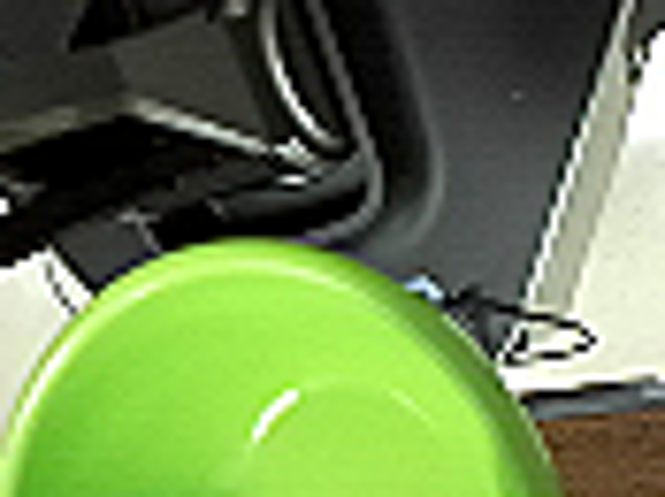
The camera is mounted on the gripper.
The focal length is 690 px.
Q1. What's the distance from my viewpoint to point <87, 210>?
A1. The distance between the camera and point <87, 210> comes out to 31.6 centimeters.

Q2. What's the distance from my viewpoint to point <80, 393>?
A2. The distance between the camera and point <80, 393> comes out to 19.1 centimeters.

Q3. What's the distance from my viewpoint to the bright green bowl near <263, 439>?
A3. The distance between the camera and the bright green bowl near <263, 439> comes out to 20.0 centimeters.

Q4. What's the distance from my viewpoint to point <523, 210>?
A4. The distance between the camera and point <523, 210> comes out to 42.1 centimeters.

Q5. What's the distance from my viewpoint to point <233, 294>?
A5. The distance between the camera and point <233, 294> comes out to 18.2 centimeters.

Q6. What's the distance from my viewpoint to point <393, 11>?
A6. The distance between the camera and point <393, 11> comes out to 43.5 centimeters.

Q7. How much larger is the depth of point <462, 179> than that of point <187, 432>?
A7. The range offset of point <462, 179> beyond point <187, 432> is 23.7 centimeters.

